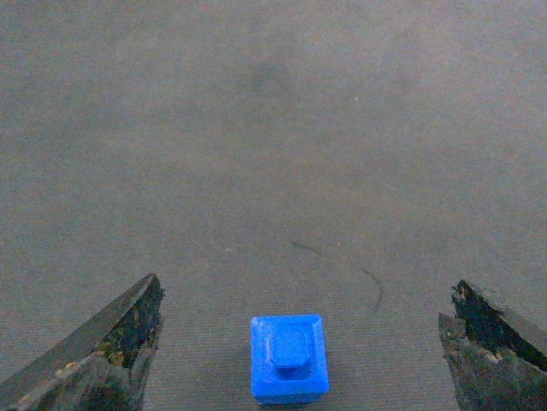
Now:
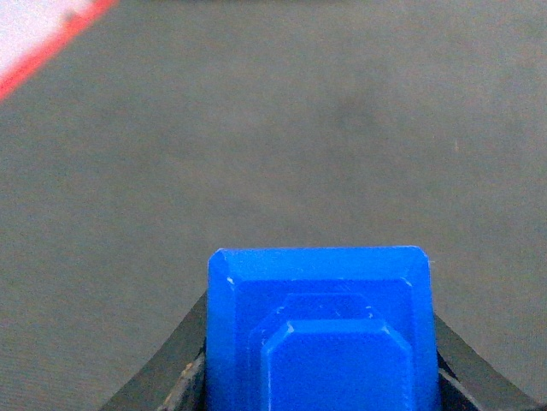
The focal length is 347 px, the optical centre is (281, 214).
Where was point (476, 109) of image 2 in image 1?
[371, 67]
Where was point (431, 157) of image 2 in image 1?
[335, 110]
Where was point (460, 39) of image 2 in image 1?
[357, 7]
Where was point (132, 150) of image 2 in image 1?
[58, 126]
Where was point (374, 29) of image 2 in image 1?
[282, 0]
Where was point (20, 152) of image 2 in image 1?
out of view
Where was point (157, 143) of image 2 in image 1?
[83, 117]
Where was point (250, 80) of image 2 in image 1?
[169, 52]
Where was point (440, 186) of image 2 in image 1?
[344, 133]
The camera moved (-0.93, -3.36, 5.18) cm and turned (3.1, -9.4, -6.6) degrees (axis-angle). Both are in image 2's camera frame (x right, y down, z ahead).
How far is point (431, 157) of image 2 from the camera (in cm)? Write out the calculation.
Same point in image 1: (335, 110)
Lens distortion: small
Without the rotation = (335, 110) rotated by (-3.1, 9.4, 6.6) degrees = (405, 137)
Disparity in x = 405 - 431 = -26 px
Pixels from centre = 405 - 281 = 124 px
Depth = (focal length × move right - pixels from centre × move ahead) / disparity = (347 × (-0.93) - 124 × 5.18) / (-26) = (-322.71 - 642.32) / (-26) = -965.03 / (-26) = 37.1 cm
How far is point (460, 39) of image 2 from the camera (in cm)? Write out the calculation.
Same point in image 1: (357, 7)
Lens distortion: small
Without the rotation = (357, 7) rotated by (-3.1, 9.4, 6.6) degrees = (439, 34)
Disparity in x = 439 - 460 = -21 px
Pixels from centre = 439 - 281 = 158 px
Depth = (focal length × move right - pixels from centre × move ahead) / disparity = (347 × (-0.93) - 158 × 5.18) / (-21) = (-322.71 - 818.44) / (-21) = -1141.15 / (-21) = 54.3 cm
